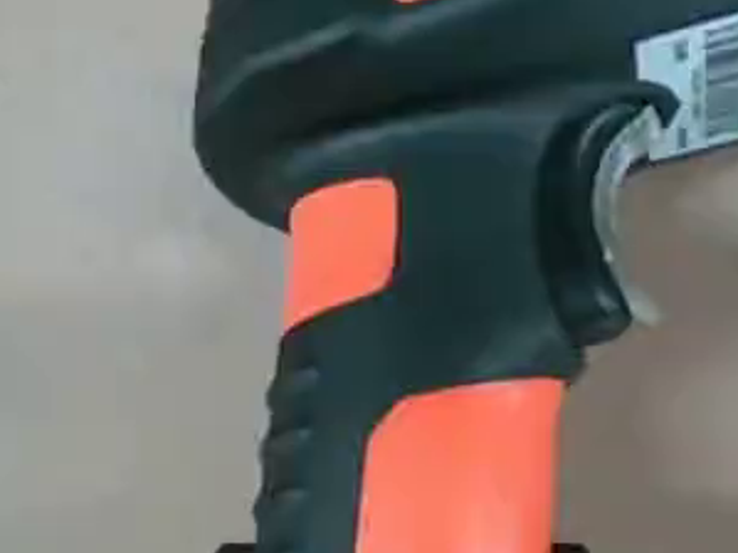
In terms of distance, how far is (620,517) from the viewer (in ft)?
0.663

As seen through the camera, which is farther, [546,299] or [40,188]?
[40,188]

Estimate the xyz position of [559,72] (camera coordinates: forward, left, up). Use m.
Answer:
(0.120, -0.024, 0.026)

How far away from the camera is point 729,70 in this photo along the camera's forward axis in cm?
12.2

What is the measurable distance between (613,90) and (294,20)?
4.3 centimetres

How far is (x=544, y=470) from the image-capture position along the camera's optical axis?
0.118 metres

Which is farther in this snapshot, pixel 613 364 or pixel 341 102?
pixel 613 364

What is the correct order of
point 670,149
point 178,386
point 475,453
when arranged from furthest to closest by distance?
point 178,386 → point 670,149 → point 475,453

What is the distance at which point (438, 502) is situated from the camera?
0.114 m

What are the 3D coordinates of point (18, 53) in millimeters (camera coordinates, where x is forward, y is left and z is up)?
(230, 81, 52)

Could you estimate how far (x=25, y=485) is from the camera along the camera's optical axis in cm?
24.0

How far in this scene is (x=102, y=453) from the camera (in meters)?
0.234

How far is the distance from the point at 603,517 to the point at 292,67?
0.125 m

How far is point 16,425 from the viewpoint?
0.239 metres

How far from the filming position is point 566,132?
121 millimetres

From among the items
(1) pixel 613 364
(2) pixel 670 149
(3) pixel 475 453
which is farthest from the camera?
(1) pixel 613 364

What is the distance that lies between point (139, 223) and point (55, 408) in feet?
0.164

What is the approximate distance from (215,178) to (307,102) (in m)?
0.024

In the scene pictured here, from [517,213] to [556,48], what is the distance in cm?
2.1

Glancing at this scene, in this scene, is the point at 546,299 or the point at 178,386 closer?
the point at 546,299

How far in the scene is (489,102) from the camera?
12.3cm

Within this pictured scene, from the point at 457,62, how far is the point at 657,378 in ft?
0.339

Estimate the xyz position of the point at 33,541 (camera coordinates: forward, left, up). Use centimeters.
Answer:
(24.1, 8.1, -6.5)
